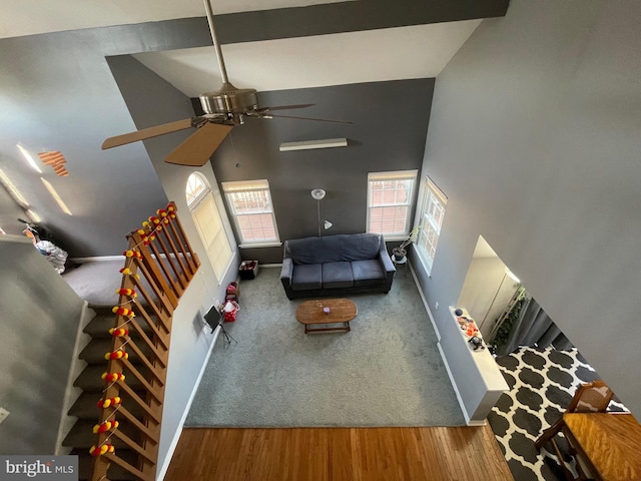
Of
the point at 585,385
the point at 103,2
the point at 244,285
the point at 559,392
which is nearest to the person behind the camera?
the point at 103,2

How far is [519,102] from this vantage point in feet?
6.78

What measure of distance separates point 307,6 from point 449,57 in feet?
6.75

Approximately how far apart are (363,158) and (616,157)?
11.1 feet

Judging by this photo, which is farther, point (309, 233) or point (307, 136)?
point (309, 233)

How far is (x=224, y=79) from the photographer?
1324mm

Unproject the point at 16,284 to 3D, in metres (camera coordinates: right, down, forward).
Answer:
(-2.74, 0.39, 2.25)

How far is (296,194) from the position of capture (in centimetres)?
485

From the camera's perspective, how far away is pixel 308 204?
4.95m

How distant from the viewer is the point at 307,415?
3232 millimetres

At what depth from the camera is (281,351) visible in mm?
3980

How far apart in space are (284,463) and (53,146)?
4415mm

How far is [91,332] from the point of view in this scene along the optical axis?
9.12 ft

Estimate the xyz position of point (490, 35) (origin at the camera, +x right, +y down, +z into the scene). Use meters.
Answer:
(1.60, -1.92, 2.35)

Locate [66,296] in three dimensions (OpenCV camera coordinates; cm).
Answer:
(-272, 60, 268)

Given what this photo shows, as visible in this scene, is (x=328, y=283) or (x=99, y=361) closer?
(x=99, y=361)

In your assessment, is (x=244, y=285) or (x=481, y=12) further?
(x=244, y=285)

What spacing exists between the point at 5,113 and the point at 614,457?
6774 mm

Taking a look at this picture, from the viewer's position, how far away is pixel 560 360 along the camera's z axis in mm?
3645

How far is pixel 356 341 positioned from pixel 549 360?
2801mm

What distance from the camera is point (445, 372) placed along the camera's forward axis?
140 inches

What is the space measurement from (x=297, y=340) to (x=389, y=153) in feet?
11.7

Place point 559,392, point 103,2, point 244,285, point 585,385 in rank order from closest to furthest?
point 103,2, point 585,385, point 559,392, point 244,285
